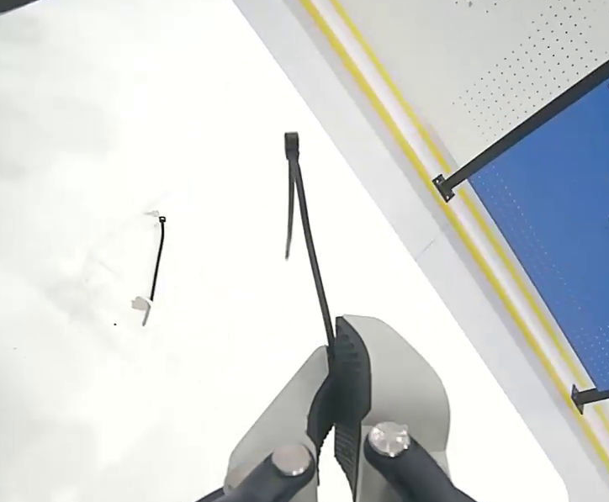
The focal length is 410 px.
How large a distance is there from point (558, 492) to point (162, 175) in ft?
2.16

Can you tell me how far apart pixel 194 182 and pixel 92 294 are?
0.459ft

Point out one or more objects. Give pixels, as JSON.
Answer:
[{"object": "zip tie", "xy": [309, 244]}]

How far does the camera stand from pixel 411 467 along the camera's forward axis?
6.9cm

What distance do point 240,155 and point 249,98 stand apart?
86 millimetres

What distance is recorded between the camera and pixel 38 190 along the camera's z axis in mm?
309

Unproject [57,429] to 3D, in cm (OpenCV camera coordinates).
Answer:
(-14.7, 10.6, 24.3)

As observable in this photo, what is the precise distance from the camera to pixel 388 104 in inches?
69.92

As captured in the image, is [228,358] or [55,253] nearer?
[55,253]

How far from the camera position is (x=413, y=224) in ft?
5.33

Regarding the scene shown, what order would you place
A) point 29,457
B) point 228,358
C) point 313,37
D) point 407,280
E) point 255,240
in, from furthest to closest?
point 313,37 → point 407,280 → point 255,240 → point 228,358 → point 29,457

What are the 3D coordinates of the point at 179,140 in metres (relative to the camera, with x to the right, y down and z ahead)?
(-0.113, -0.097, 0.403)

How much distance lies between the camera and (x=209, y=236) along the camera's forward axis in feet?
1.22

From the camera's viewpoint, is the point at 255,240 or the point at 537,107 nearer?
the point at 255,240

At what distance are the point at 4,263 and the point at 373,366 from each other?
0.27 meters

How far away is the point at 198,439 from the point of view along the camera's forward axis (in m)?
0.28

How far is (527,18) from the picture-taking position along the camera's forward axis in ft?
4.58

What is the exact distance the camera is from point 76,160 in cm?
33.6
